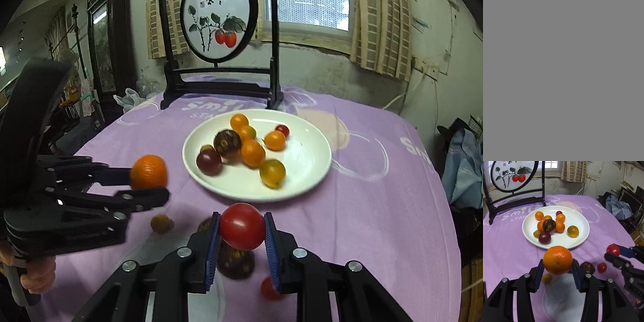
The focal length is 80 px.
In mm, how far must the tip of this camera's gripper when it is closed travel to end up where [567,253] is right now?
36

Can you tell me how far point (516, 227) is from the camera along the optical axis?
27.1 centimetres

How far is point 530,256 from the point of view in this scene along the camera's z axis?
0.211 m

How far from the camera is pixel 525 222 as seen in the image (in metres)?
0.268

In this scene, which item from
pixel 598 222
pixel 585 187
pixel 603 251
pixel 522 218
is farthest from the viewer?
pixel 585 187

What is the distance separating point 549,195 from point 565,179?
45.2 cm

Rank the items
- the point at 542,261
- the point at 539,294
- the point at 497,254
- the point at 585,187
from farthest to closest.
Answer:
the point at 585,187, the point at 497,254, the point at 539,294, the point at 542,261

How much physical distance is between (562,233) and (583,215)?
174mm

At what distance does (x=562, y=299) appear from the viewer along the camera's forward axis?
152 millimetres

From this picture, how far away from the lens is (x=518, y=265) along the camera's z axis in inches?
7.36

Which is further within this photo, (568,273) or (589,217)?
(589,217)

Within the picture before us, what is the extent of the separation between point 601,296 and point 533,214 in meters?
0.402

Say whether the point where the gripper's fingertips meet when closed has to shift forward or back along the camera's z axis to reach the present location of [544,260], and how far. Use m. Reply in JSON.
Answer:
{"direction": "back", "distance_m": 0.030}

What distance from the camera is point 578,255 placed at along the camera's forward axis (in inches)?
9.32

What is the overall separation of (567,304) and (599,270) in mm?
130

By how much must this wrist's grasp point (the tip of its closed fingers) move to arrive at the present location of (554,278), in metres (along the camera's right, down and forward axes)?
(-0.013, 0.061, 0.056)

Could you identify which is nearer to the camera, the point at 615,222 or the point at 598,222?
the point at 598,222

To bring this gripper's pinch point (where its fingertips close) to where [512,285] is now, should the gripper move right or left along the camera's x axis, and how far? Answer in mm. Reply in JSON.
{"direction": "left", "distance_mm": 43}

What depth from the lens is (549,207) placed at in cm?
34.7

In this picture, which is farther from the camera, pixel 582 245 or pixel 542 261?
pixel 582 245

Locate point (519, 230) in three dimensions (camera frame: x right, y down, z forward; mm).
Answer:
(-175, -44, 264)

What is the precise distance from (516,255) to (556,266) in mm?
178

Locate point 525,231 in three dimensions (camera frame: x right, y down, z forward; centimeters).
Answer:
(-12.9, -3.4, 23.4)

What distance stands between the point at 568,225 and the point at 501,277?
1.040 ft

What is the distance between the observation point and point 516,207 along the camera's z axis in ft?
1.208

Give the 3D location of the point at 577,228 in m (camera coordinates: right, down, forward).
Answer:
(0.047, -0.043, 0.254)

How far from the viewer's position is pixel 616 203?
81.4 centimetres
